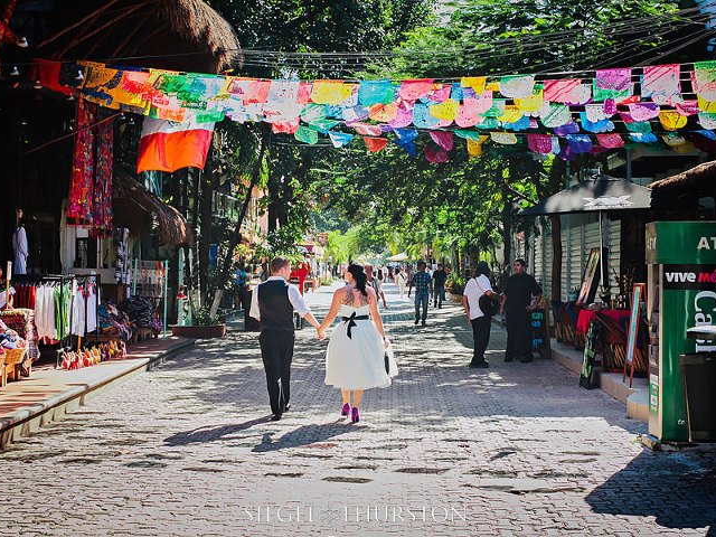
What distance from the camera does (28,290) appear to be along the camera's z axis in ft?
42.6

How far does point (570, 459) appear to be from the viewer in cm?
768

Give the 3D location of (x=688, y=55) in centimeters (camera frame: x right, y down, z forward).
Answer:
(645, -416, 1689)

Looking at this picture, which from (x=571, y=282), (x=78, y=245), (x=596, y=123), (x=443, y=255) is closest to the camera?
(x=596, y=123)

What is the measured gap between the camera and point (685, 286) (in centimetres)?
796

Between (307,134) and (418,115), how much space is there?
177 cm

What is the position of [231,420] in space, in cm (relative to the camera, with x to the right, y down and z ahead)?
(-145, 173, 987)

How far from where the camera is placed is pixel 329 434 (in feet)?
29.3

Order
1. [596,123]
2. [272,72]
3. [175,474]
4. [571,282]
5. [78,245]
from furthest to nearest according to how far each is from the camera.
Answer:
[571,282] → [272,72] → [78,245] → [596,123] → [175,474]

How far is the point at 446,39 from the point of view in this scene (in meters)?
18.4

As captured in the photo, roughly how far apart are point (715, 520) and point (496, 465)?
2.06 m

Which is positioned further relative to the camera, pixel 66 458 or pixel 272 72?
pixel 272 72

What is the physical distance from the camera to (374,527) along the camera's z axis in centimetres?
551

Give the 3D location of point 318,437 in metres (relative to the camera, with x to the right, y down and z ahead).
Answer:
(-0.40, 1.71, 8.74)

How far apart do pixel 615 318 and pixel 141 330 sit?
10.7 metres

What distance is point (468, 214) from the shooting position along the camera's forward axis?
32.4 meters

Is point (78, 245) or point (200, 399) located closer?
point (200, 399)

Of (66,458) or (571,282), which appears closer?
(66,458)

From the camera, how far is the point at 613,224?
22846 mm

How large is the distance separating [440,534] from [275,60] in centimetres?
1837

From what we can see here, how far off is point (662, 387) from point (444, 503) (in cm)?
291

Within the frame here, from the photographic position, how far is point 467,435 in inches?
348

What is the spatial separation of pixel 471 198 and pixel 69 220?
13.4 m
